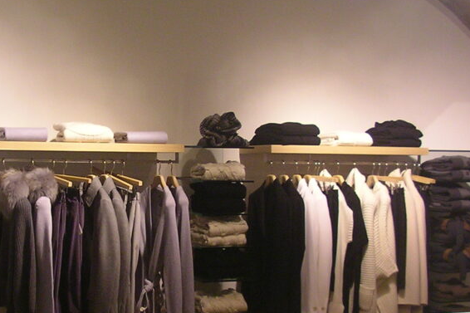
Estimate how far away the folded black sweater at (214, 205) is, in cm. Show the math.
Opposite edges: (190, 206), (245, 207)
Physical size ≈ 30.1 cm
Size in pixels = √((245 - 190)² + (207 - 206)²) = 55 px
Focal length ≈ 930 px
Distance = focal length × physical size / size in pixels = 930 × 30.1 / 55 = 509.0 cm
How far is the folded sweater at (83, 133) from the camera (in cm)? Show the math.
Opposite edges: (55, 132), (114, 132)
Physical size ≈ 30.7 cm
Size in pixels = 114 - 55 = 59 px
Distance = focal length × physical size / size in pixels = 930 × 30.7 / 59 = 483.9 cm
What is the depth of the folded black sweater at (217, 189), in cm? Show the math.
Opposite edges: (190, 188), (246, 189)
Physical size ≈ 30.8 cm
Size in pixels = √((246 - 190)² + (189 - 188)²) = 56 px
Distance = focal length × physical size / size in pixels = 930 × 30.8 / 56 = 511.5 cm
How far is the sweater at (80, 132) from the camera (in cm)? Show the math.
Opposite edges: (55, 131), (114, 132)
Physical size ≈ 30.9 cm
Size in pixels = √((114 - 55)² + (132 - 131)²) = 59 px
Distance = focal length × physical size / size in pixels = 930 × 30.9 / 59 = 487.1 cm
